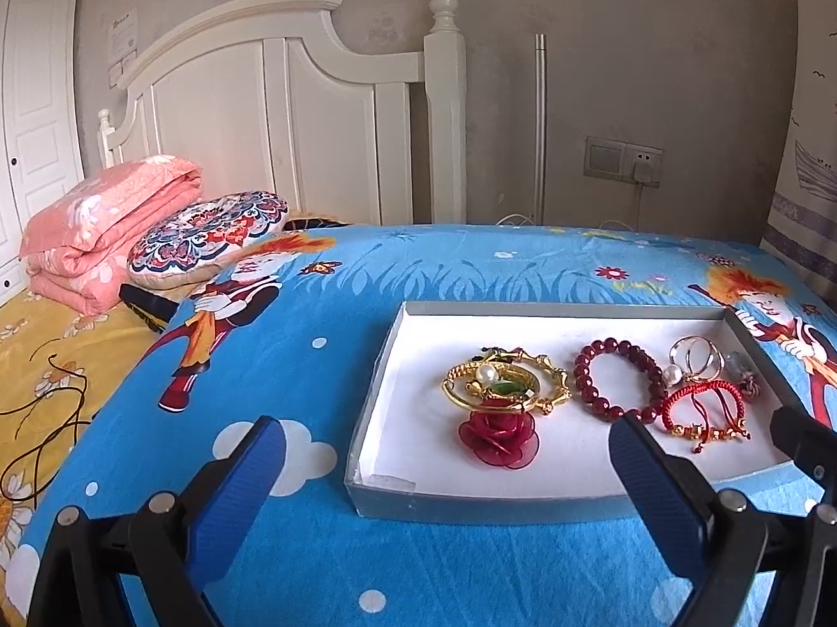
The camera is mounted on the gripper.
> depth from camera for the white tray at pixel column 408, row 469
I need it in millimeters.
209
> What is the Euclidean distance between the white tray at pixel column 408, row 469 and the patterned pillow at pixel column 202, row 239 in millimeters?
615
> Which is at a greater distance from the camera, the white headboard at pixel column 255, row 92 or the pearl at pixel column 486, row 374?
white headboard
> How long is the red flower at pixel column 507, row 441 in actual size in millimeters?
45
